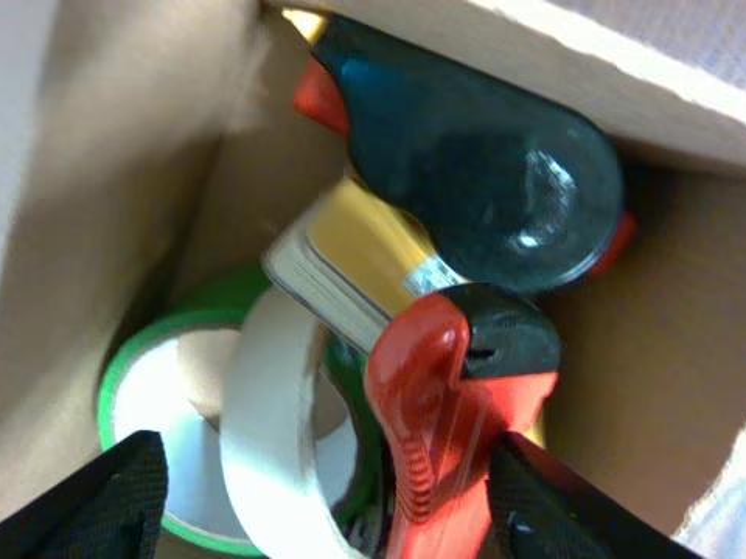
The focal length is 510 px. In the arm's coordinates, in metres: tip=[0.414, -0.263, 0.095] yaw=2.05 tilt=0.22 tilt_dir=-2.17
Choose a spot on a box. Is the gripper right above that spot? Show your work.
Box: pixel (117, 162)
Spot straight below the gripper: (327, 401)
Error right in the picture ≈ -0.052 m
Error up in the picture ≈ 0.053 m
Picture right, in the arm's axes = (cos(yaw), sin(yaw)) = (cos(2.05), sin(2.05)) = (-0.461, 0.887)
Picture up, in the arm's axes = (-sin(yaw), cos(yaw)) = (-0.887, -0.461)
Move = error right × picture right + error up × picture up = -0.052 × (-0.461, 0.887) + 0.053 × (-0.887, -0.461) = (-0.023, -0.071) m
Goal = tip + move = (0.414, -0.263) + (-0.023, -0.071) = (0.391, -0.334) m
Distance to move = √((-0.023)² + (-0.071)²) = 0.075 m
Lined up (within 0.02 m)? 0.075 ≥ 0.02, so no
